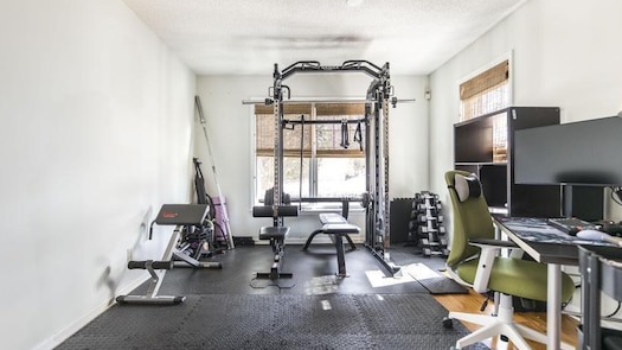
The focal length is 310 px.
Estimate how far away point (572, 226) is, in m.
1.780
